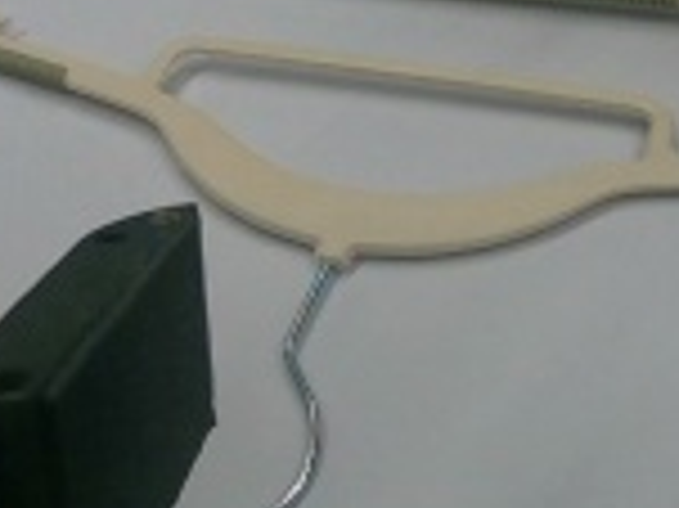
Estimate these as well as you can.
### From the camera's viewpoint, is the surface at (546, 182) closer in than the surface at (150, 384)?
No.

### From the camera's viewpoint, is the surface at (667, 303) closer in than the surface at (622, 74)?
Yes.

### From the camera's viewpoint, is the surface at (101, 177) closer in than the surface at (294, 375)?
No.

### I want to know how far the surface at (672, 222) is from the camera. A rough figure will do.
~24 centimeters.

